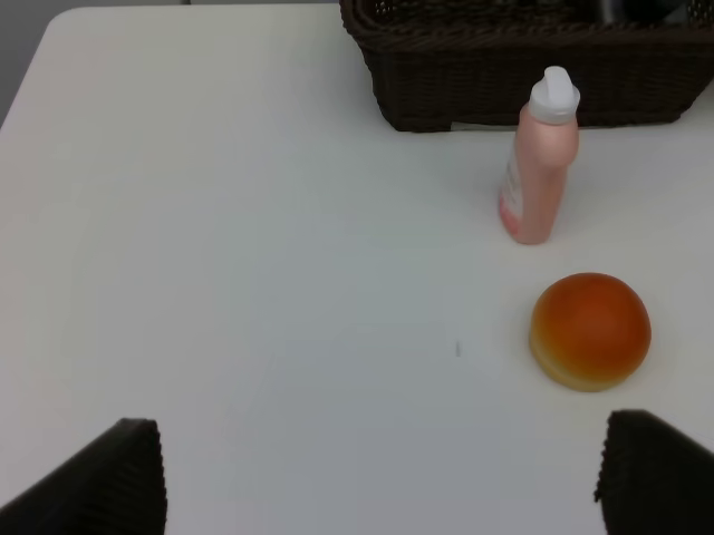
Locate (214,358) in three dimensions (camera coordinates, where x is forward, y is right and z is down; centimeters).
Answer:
(43.0, -8.9, 6.0)

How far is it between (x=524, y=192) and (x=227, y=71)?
290 millimetres

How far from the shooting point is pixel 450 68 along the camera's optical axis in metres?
0.467

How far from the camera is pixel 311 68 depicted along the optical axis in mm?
589

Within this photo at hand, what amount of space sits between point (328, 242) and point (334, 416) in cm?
13.1

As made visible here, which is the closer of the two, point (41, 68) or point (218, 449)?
point (218, 449)

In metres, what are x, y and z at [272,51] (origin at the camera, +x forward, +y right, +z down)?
(0.603, -0.073, -0.188)

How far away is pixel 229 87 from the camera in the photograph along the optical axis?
1.891 feet

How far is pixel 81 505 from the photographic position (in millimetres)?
87

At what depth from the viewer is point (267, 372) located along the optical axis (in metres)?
0.423

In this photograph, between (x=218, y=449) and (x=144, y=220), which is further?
(x=144, y=220)

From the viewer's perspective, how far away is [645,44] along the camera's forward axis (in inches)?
17.55

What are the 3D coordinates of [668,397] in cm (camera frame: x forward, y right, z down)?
(41.0, 18.7, 8.0)

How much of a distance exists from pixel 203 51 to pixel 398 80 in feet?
0.700

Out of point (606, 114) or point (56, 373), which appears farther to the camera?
point (606, 114)

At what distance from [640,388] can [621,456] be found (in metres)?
0.339

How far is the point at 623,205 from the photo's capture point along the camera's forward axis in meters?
0.497

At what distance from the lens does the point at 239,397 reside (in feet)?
1.359

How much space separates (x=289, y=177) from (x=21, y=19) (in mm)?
394

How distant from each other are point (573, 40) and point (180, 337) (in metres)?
0.315

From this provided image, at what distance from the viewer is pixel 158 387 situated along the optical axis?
0.419 metres
